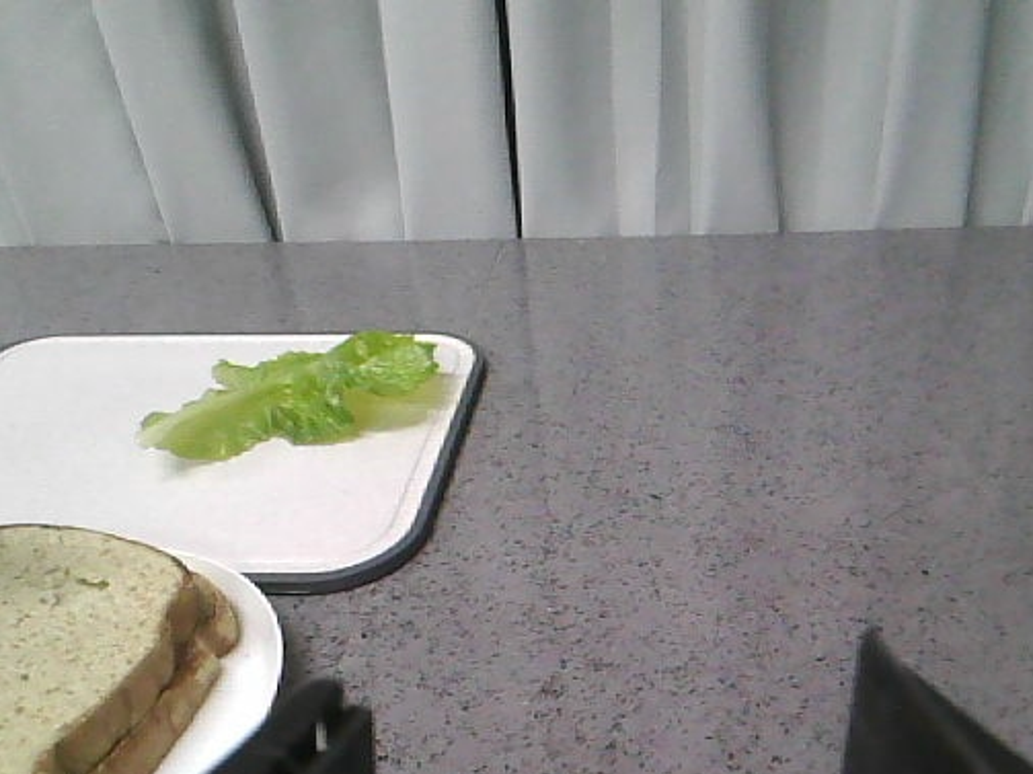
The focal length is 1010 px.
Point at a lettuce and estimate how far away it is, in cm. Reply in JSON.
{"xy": [304, 399], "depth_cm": 54.1}
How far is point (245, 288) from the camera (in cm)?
73.4
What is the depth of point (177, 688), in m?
0.361
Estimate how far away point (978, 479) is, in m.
0.487
